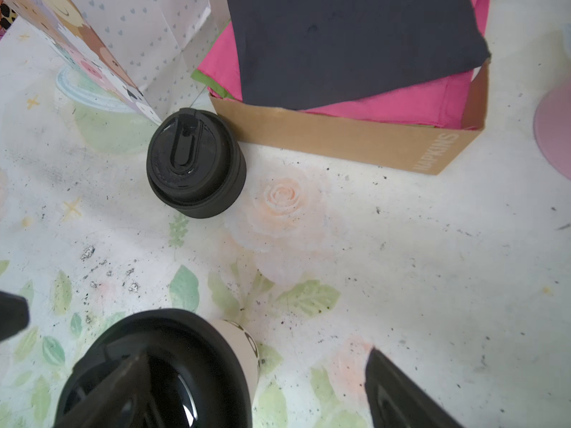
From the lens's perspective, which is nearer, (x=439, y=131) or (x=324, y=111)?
(x=439, y=131)

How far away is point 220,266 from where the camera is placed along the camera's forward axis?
22.0 cm

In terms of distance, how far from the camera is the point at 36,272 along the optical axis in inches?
9.04

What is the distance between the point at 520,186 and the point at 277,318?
0.225 metres

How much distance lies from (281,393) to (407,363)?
0.327ft

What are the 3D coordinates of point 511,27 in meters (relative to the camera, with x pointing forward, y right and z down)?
(0.265, 0.213, -0.166)

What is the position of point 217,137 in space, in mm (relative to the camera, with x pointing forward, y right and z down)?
(197, -58, -59)

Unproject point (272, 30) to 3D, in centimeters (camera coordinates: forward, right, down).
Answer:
(22.8, -1.4, -15.8)

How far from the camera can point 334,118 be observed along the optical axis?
19.0 centimetres

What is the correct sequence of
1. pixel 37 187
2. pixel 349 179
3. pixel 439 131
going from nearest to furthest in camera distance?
pixel 439 131 < pixel 349 179 < pixel 37 187

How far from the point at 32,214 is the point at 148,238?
16.1 centimetres

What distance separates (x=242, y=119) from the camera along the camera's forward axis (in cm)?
21.8

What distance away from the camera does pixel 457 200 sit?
22.3 centimetres

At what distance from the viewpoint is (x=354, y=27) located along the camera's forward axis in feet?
0.738

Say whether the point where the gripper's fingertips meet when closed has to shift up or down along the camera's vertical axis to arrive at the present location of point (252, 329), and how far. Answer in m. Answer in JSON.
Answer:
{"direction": "down", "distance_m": 0.040}

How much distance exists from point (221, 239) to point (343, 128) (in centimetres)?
14.0

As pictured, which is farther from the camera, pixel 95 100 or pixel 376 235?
pixel 95 100

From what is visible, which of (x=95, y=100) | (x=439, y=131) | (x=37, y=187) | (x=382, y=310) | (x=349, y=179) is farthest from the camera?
(x=95, y=100)

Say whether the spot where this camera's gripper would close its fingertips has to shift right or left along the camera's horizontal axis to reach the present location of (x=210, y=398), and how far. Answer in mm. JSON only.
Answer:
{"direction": "left", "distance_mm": 22}

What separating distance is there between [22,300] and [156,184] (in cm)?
11.4

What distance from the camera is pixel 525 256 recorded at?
208mm

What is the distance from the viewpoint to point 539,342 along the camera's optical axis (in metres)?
0.192

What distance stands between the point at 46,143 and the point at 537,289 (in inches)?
20.46

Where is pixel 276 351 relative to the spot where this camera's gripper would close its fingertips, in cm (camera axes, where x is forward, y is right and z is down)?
(10.5, 0.2, 5.4)

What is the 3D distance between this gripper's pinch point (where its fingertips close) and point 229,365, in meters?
0.028

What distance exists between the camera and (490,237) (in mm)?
214

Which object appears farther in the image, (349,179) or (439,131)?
(349,179)
